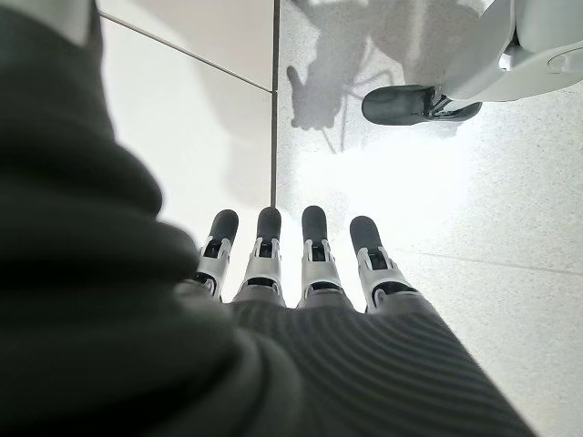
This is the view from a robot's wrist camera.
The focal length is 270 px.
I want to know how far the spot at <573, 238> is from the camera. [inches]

The depth of the spot at <573, 238> is 17.0 inches.

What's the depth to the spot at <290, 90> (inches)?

From the viewpoint of this photo, the spot at <290, 90> is 19.9 inches away.

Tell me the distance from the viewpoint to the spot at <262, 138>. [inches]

Looking through the camera, the spot at <262, 138> is about 16.8 inches away.

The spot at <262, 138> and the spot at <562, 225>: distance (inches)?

From the spot at <262, 138> to the spot at <562, 225> it is 20.3 inches.

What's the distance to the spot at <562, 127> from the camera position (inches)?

The depth of the spot at <562, 127> is 16.0 inches.

